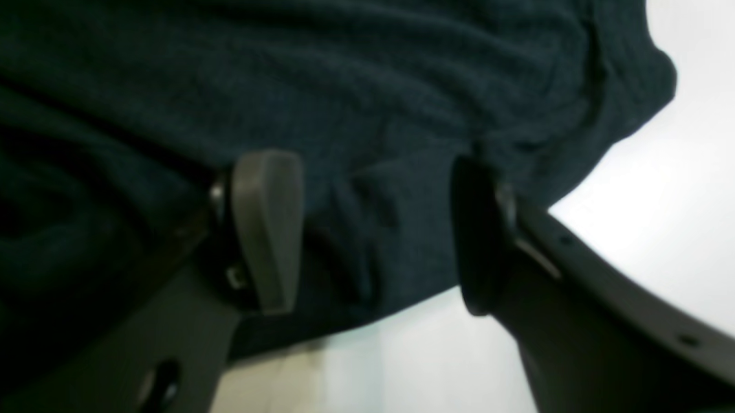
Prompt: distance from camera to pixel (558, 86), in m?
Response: Roughly 0.157 m

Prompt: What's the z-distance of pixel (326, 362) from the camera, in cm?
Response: Roughly 14.1 cm

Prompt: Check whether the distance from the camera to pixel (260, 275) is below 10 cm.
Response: Yes

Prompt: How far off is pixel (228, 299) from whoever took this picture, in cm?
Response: Roughly 8.7 cm

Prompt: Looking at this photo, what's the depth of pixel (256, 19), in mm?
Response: Roughly 147 mm

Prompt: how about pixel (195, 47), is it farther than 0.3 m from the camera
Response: No

